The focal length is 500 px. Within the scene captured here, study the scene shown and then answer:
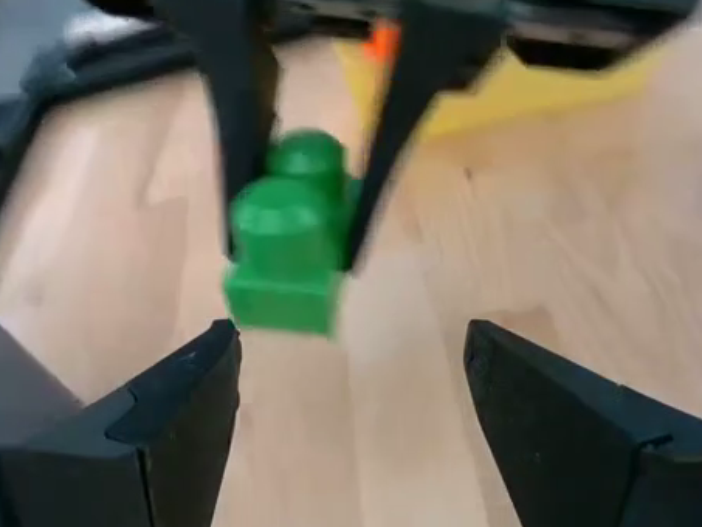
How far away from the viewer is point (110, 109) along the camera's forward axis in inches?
16.28

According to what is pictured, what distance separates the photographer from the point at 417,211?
0.930 ft

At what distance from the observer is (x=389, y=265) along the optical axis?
0.26 meters

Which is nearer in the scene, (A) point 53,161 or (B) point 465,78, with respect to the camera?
(B) point 465,78

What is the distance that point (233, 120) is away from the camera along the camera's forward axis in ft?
0.47

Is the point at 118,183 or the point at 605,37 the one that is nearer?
the point at 605,37

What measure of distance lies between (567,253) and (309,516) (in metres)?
0.17

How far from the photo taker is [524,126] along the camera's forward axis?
307 millimetres

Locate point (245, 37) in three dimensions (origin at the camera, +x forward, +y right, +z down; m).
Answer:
(0.134, -0.029, -0.061)

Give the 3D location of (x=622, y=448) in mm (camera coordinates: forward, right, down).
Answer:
(63, 33, 22)

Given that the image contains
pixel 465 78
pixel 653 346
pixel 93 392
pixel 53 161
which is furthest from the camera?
pixel 53 161

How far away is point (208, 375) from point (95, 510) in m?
0.03

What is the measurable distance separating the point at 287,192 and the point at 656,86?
270 mm

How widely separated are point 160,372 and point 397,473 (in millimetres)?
151

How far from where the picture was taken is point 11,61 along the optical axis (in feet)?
8.23

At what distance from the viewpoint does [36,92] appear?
1.383ft

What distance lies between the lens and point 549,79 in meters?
0.29

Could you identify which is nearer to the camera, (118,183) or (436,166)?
(436,166)

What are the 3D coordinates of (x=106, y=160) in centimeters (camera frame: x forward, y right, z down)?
(37.0, -18.9, -7.9)

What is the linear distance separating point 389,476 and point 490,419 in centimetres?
12.1

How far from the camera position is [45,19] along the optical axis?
274.5 centimetres

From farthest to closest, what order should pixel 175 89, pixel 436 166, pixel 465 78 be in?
pixel 175 89
pixel 436 166
pixel 465 78

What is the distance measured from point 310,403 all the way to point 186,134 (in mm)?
240
